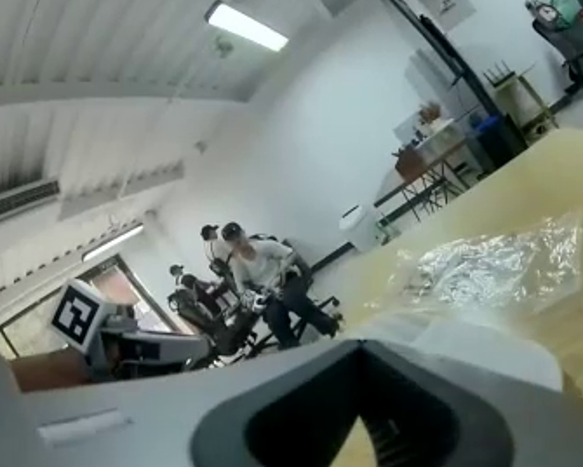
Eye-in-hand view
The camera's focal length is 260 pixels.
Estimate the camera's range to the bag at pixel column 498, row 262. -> roughly 0.3 meters
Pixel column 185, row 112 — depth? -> roughly 3.5 meters
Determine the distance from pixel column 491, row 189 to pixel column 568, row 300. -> roughly 0.4 meters
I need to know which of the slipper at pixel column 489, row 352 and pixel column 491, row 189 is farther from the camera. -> pixel column 491, row 189
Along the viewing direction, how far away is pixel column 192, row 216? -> roughly 5.0 meters
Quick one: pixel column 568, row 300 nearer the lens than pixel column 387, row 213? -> yes
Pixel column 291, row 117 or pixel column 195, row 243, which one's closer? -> pixel column 291, row 117
